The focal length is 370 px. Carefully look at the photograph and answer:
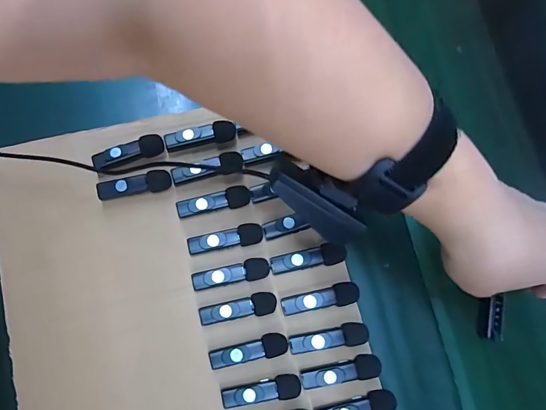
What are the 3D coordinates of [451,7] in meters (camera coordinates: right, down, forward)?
(0.420, -0.470, 1.008)

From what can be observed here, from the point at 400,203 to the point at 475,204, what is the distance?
0.130 ft

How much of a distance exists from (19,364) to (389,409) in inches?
12.04

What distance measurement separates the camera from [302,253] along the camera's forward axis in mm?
323

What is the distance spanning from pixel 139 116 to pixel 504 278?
1.054ft

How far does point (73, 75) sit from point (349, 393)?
0.299 metres

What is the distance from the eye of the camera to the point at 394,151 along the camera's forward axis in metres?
0.195

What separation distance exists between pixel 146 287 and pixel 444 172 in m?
0.240

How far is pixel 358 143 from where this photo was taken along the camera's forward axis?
188 millimetres

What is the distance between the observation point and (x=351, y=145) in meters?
0.189

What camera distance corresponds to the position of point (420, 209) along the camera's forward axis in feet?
0.736

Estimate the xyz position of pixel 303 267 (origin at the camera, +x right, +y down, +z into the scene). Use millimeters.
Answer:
(25, 54, 322)

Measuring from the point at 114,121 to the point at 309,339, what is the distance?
0.265m

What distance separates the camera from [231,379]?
0.976ft

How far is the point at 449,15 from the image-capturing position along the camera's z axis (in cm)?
101.8

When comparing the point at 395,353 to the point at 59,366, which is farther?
the point at 395,353

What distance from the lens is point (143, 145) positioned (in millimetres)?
331

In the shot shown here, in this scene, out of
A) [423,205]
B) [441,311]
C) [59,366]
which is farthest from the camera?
[441,311]

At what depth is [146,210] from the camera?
1.072ft

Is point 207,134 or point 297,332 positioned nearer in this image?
point 297,332

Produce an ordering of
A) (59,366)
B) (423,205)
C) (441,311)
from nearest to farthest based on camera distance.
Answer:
(423,205)
(59,366)
(441,311)

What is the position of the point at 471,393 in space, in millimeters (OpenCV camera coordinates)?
(177, 171, 345)

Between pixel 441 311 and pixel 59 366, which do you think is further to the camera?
pixel 441 311
